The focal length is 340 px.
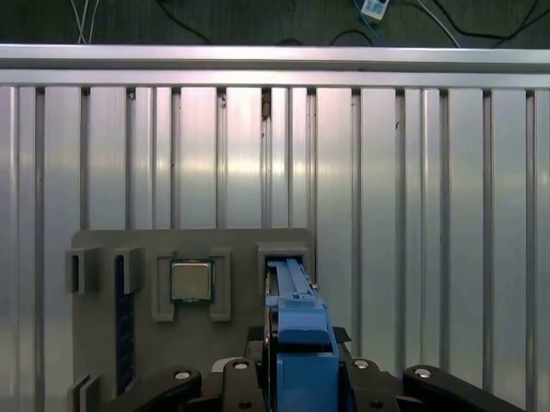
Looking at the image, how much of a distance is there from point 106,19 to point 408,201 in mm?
1256

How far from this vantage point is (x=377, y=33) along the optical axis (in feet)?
3.80

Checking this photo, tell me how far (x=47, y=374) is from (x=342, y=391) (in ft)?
0.99

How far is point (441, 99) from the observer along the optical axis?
12.22 inches

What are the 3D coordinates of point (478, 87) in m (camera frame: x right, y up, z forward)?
(0.187, 0.112, 0.307)

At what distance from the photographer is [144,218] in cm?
30.0

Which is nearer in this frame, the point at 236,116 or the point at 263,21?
the point at 236,116

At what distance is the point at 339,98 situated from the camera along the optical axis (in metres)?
0.30

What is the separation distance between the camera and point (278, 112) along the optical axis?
0.30 metres

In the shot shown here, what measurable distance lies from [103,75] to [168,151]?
8.8cm

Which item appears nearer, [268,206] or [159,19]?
[268,206]

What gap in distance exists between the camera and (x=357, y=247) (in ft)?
1.01

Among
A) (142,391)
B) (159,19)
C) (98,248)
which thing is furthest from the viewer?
(159,19)

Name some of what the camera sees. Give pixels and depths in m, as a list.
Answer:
- memory stick (124, 326): 0.276 m
- small square silver chip (191, 281): 0.279 m
- disk (297, 330): 0.118 m

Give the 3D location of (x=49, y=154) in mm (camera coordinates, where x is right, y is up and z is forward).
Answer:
(-198, 49, 298)

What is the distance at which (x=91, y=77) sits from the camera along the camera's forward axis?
0.981 ft

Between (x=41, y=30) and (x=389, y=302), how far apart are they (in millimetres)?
1401

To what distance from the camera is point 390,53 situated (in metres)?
0.30
